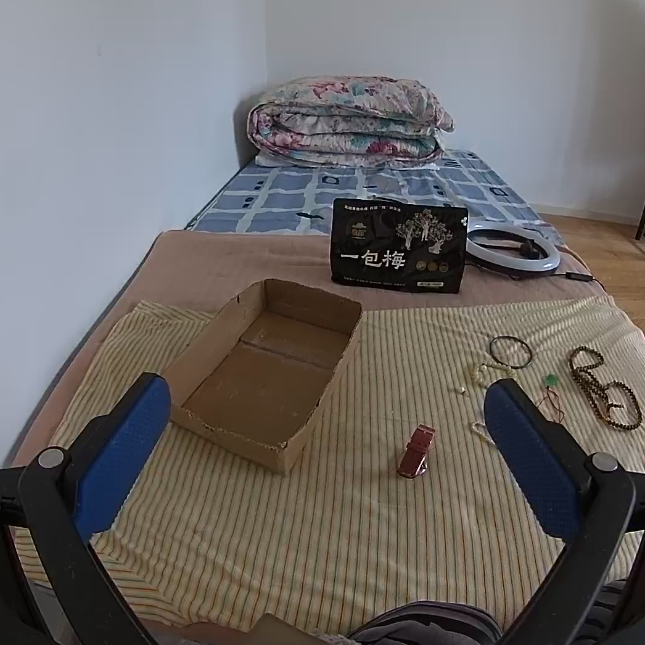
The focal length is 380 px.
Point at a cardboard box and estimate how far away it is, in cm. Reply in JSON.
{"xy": [251, 383], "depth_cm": 46.9}
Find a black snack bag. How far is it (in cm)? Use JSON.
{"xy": [385, 245], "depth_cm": 65.0}
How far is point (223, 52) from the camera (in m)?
1.064
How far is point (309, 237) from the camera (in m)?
0.832
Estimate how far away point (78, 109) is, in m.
0.473
